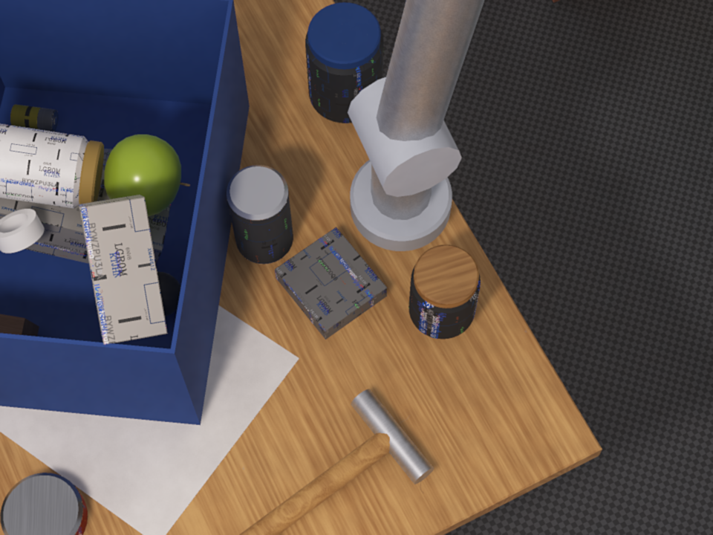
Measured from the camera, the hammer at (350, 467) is 1.43 meters away.
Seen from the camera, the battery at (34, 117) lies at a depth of 1.60 meters.
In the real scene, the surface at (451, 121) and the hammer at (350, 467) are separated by 1.06 meters, point to point.
